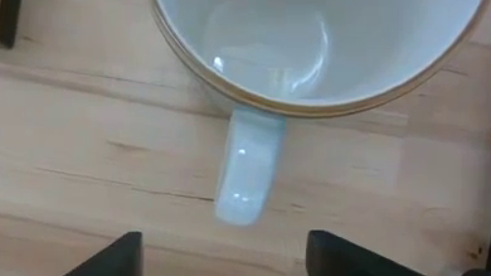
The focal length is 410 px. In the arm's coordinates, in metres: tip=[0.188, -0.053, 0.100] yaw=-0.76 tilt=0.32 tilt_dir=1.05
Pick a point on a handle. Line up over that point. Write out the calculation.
Handle: at (242, 179)
Spot straight below the gripper: (224, 228)
Error right in the image ≈ 0.005 m
Error up in the image ≈ 0.016 m
Image right, in the arm's axes = (cos(yaw), sin(yaw)) = (cos(-0.76), sin(-0.76)) = (0.725, -0.689)
Image up, in the arm's axes = (-sin(yaw), cos(yaw)) = (0.689, 0.725)
Move = error right × image right + error up × image up = 0.005 × (0.725, -0.689) + 0.016 × (0.689, 0.725) = (0.015, 0.008) m
Goal = tip + move = (0.188, -0.053) + (0.015, 0.008) = (0.203, -0.045) m
Distance to move = √(0.015² + 0.008²) = 0.017 m
Lined up before moving (within 0.02 m)? 0.017 < 0.02, so yes
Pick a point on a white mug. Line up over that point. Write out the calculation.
White mug: at (324, 22)
Spot straight below the gripper: (224, 228)
Error right in the image ≈ 0.054 m
Error up in the image ≈ 0.094 m
Image right, in the arm's axes = (cos(yaw), sin(yaw)) = (cos(-0.76), sin(-0.76)) = (0.725, -0.689)
Image up, in the arm's axes = (-sin(yaw), cos(yaw)) = (0.689, 0.725)
Move = error right × image right + error up × image up = 0.054 × (0.725, -0.689) + 0.094 × (0.689, 0.725) = (0.104, 0.031) m
Goal = tip + move = (0.188, -0.053) + (0.104, 0.031) = (0.292, -0.022) m
Distance to move = √(0.104² + 0.031²) = 0.109 m
Lined up before moving (within 0.02 m)? 0.109 ≥ 0.02, so no
